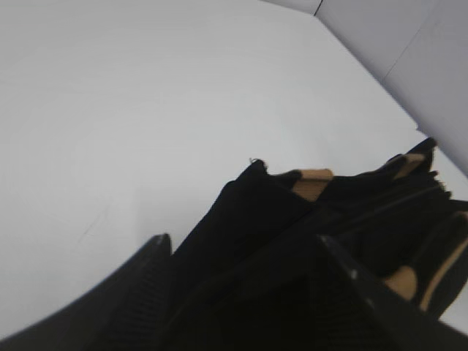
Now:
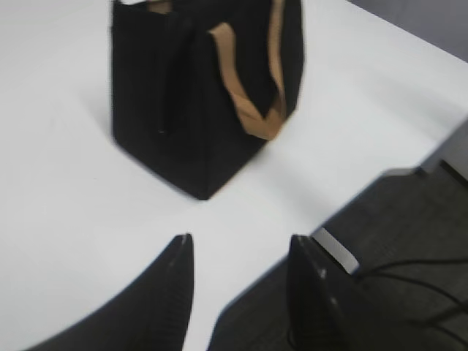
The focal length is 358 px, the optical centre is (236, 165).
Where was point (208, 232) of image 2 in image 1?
out of view
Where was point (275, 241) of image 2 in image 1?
out of view
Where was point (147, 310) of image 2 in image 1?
on the gripper
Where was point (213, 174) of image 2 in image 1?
out of view
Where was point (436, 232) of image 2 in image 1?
out of view
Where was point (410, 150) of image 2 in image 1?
out of view
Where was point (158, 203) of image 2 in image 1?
out of view
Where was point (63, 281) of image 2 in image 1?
out of view
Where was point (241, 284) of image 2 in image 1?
out of view
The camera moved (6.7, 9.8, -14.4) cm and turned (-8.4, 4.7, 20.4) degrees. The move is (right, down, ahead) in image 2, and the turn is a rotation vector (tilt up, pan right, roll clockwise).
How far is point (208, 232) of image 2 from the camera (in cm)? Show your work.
Same point in image 1: out of view, so can't triangulate
Depth ≈ 37.7 cm
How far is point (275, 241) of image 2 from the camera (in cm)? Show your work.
Same point in image 1: out of view, so can't triangulate
Depth ≈ 37.7 cm
